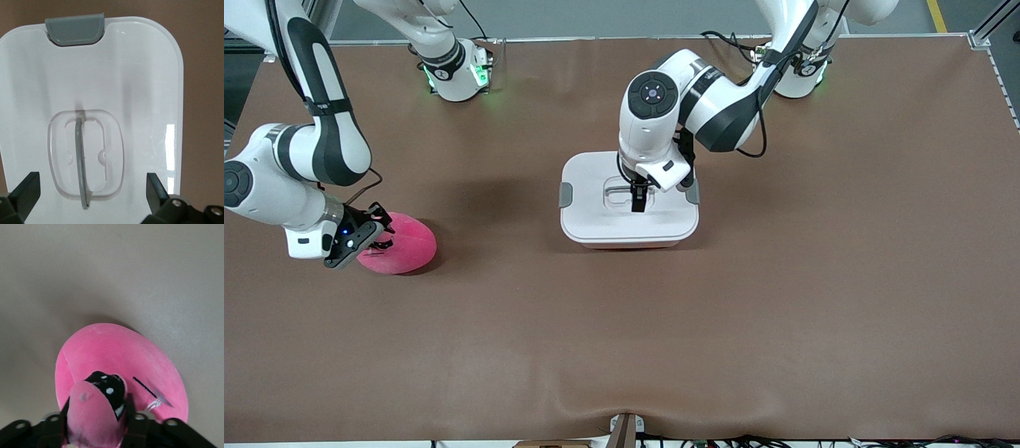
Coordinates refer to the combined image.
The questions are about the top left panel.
To center the gripper on the grey handle at (80, 159), go left or right? Reply in plain English. To center on the grey handle at (80, 159), the arm must translate left.
How much more must the gripper move forward for its fingers to be level with the grey handle at (80, 159)? (in cm) Reply in plain English. Only counting the approach direction, the grey handle at (80, 159) is forward of the fingertip plane by 5.2 centimeters.
In the eye-in-hand camera, how far vertically is the grey handle at (80, 159) from the gripper's approach line? (in cm) Reply in plain English. The vertical component of the grey handle at (80, 159)'s offset from the gripper axis, in the wrist image, is 0.4 centimeters up.
